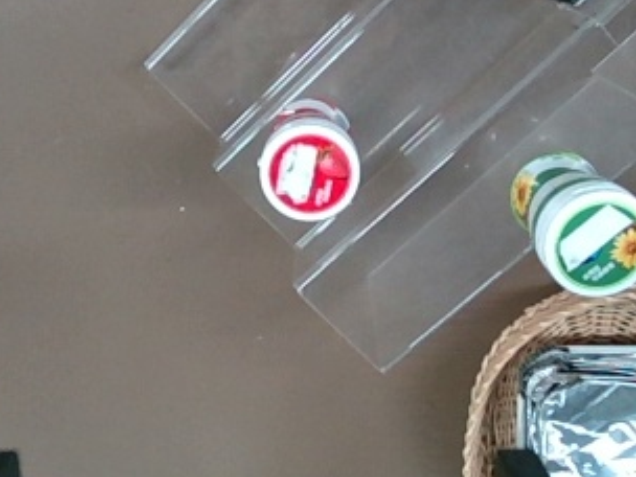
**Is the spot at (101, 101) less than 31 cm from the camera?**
no

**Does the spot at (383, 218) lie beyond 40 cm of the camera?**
yes

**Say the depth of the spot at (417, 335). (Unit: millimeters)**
532 mm

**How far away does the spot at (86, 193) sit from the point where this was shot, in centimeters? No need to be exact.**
61 cm

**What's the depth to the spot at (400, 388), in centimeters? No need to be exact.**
67 cm

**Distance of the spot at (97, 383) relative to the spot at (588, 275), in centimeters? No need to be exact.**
43 cm

